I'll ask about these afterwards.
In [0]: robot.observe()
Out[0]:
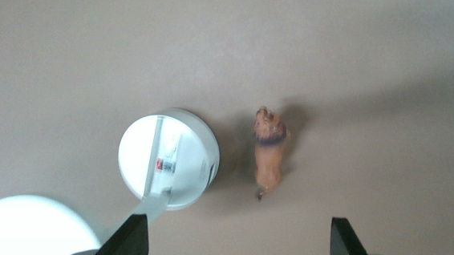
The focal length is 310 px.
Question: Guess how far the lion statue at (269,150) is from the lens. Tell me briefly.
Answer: About 30.7 cm from the camera.

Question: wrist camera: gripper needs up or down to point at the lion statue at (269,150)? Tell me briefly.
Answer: Up in the wrist-cam view.

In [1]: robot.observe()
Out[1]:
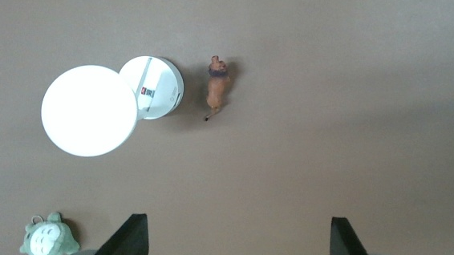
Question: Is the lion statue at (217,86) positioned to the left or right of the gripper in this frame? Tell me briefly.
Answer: My answer: left.

